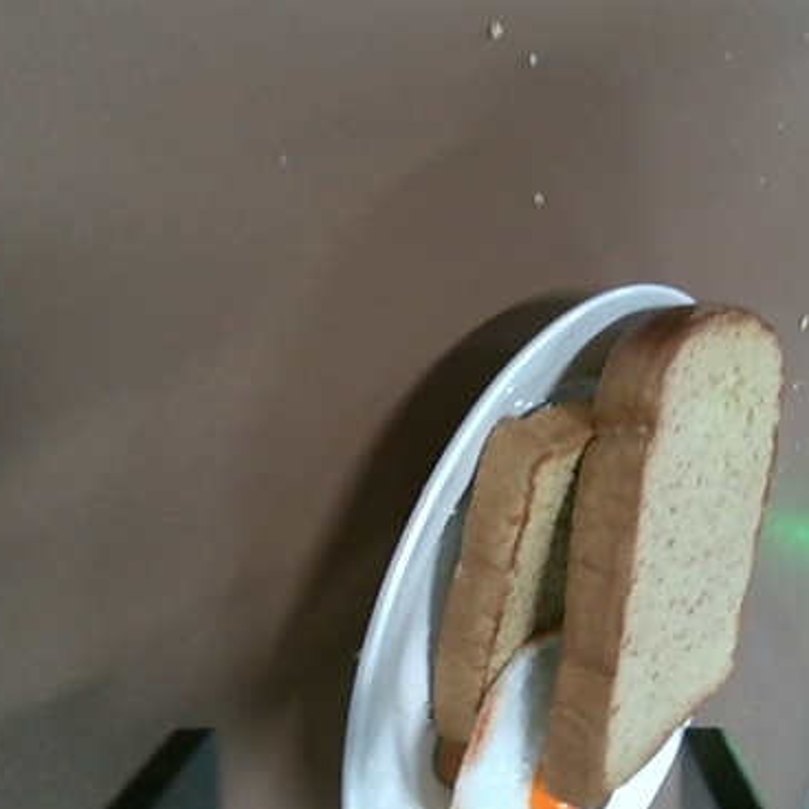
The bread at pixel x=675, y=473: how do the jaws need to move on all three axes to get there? right 5.6 cm, up 4.5 cm, forward 6.8 cm
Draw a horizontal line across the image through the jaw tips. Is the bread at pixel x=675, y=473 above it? yes
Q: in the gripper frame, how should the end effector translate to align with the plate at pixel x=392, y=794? left 1.8 cm, down 3.6 cm
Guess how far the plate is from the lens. 21.7 cm
